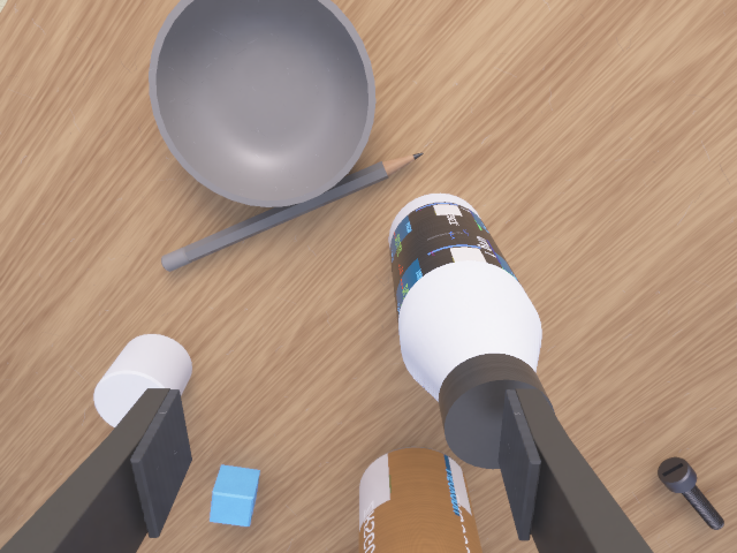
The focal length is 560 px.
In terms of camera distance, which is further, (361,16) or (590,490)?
(361,16)

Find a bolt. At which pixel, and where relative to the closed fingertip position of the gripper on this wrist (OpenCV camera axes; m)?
(684,483), offset (0.190, 0.083, 0.185)

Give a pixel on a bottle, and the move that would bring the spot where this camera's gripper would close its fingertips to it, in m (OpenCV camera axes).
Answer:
[462, 320], offset (0.035, -0.024, 0.030)

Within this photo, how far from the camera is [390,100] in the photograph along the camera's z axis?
257 mm

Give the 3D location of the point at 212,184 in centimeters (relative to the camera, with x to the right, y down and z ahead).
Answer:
(-6.9, -4.0, 24.7)

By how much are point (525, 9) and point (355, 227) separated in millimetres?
123

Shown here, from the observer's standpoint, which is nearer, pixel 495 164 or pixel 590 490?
pixel 590 490

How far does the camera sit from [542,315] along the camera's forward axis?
0.302 metres

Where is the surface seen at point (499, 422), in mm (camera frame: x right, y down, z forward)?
(35, 39, 151)

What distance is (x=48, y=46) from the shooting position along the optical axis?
24.6cm

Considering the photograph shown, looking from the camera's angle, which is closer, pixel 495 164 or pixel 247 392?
pixel 495 164

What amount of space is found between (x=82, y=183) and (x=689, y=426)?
14.18 inches

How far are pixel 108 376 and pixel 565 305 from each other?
23.5cm

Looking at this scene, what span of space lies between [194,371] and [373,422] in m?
0.107

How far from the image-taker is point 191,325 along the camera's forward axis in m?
0.303

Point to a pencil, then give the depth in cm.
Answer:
(283, 213), 26.9 cm

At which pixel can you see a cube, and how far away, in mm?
[234,495], 322 mm

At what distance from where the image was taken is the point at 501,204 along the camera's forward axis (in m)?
0.277

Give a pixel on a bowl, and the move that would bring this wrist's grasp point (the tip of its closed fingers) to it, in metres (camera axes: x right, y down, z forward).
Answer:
(263, 96), offset (-0.041, -0.118, 0.110)

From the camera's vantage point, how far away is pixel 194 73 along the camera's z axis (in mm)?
243

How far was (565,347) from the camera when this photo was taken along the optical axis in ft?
1.019

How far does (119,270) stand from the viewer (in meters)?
0.290

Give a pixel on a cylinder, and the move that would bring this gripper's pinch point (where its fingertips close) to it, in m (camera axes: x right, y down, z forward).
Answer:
(139, 373), offset (-0.104, 0.010, 0.131)
